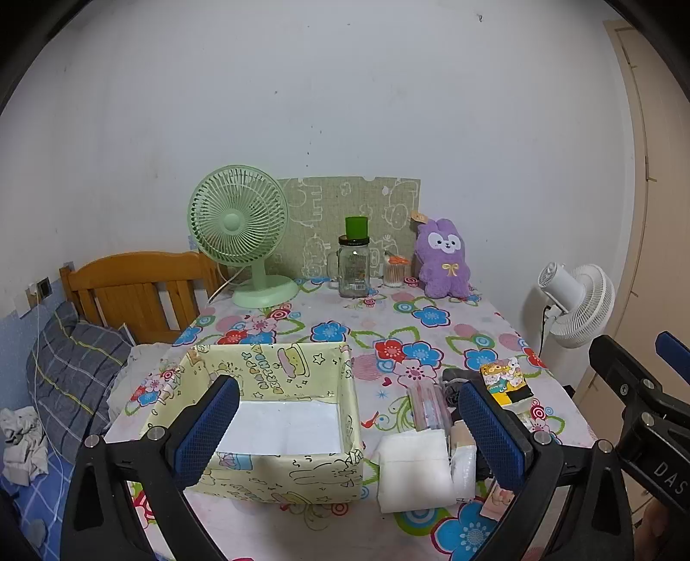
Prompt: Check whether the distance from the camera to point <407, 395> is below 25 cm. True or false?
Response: false

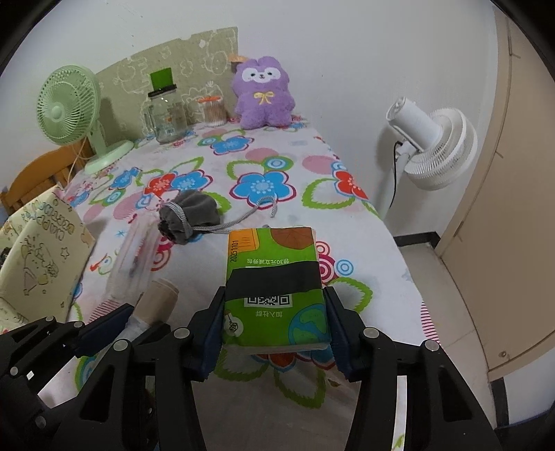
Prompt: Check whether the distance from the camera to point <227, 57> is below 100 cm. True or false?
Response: true

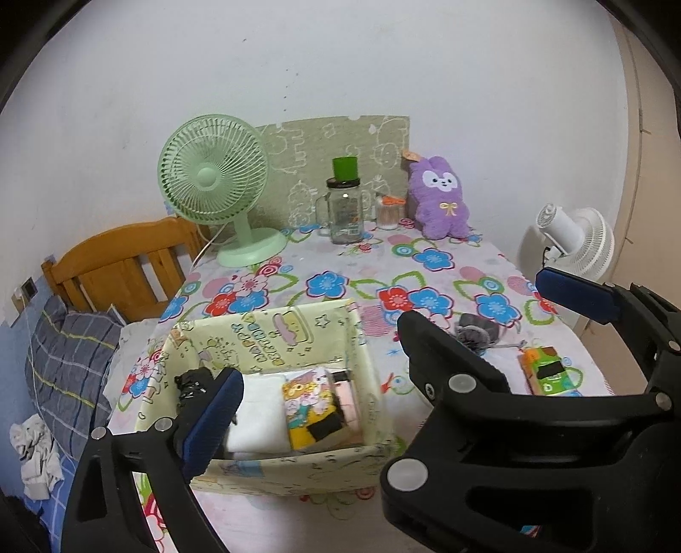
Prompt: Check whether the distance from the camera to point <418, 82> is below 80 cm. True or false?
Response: true

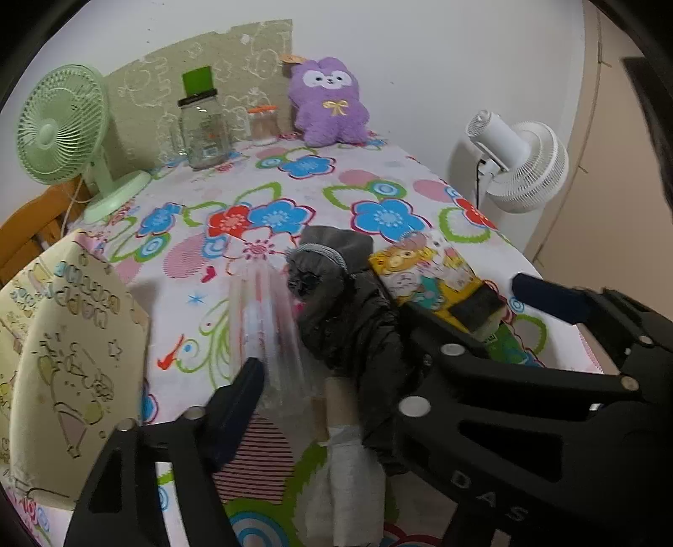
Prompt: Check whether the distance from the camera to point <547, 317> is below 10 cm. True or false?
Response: false

